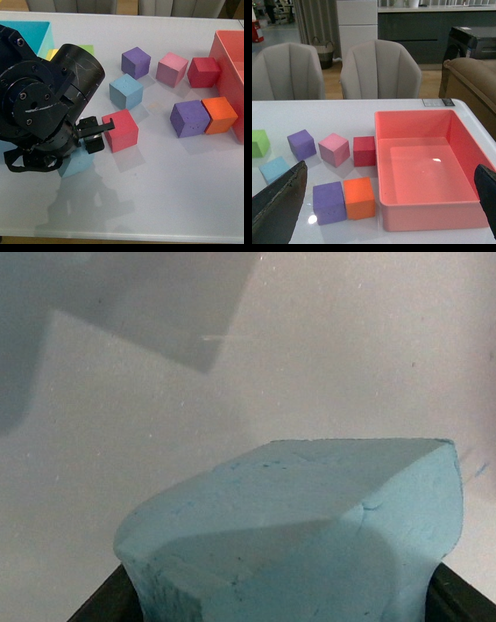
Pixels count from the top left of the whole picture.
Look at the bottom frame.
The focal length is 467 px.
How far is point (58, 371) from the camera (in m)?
0.137
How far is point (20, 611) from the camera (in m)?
0.151
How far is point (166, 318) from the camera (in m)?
0.136
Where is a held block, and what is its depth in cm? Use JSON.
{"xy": [304, 570], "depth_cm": 7.2}
